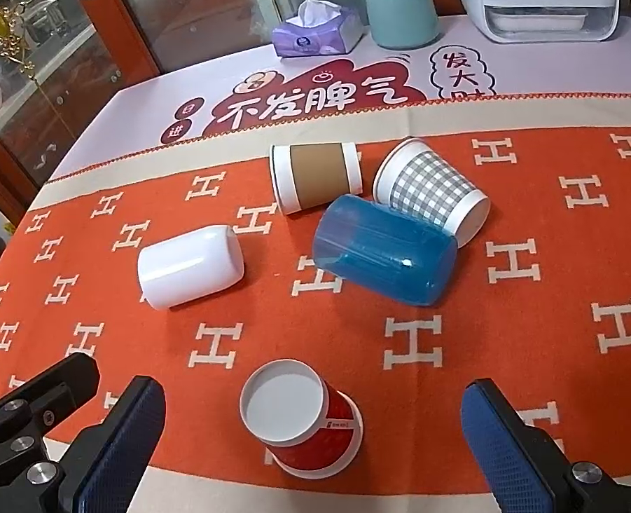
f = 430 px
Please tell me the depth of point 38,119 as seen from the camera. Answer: 1436 millimetres
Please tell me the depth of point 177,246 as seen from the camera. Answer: 391 millimetres
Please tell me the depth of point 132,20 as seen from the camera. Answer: 778 millimetres
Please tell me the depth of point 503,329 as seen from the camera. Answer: 315 millimetres
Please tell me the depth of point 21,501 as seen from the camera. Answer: 62 millimetres
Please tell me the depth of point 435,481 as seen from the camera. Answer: 259 millimetres
